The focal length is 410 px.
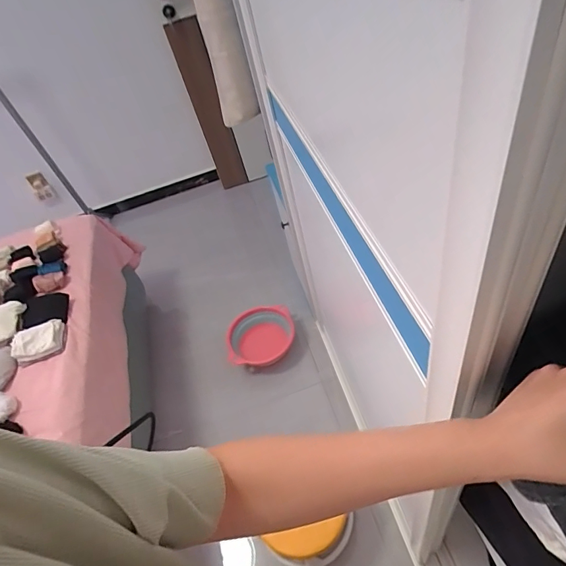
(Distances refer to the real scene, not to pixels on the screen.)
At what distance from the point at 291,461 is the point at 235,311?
1880 millimetres

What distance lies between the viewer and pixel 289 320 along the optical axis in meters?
1.696

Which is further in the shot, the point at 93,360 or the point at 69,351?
the point at 93,360

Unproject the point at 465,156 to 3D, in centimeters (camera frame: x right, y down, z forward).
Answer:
(10.5, -7.3, 23.6)

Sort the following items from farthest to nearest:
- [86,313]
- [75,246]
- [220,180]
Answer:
[220,180] > [75,246] > [86,313]

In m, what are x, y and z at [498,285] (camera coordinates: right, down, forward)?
(0.139, 0.001, 0.264)

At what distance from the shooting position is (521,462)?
26.9 centimetres

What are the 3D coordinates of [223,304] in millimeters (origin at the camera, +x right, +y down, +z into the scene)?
(-313, 114, 2170)

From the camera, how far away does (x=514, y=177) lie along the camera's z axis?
7.89 inches

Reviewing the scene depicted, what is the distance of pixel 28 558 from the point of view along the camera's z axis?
0.196 meters

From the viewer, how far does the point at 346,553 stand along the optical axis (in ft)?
3.829

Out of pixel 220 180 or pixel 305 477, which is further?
pixel 220 180

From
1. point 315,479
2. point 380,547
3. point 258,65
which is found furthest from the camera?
point 380,547

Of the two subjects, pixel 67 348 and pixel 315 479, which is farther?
pixel 67 348

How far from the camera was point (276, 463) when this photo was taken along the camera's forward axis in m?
0.317

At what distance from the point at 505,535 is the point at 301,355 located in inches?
41.09

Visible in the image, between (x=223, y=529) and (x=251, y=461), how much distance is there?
2.34 inches

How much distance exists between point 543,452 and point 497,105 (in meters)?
0.216

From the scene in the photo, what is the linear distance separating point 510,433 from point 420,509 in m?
0.968

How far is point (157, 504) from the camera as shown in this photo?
10.08 inches

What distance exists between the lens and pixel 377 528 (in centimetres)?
115.2

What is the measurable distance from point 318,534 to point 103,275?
119.6 cm

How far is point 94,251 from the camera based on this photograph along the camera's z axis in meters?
1.563
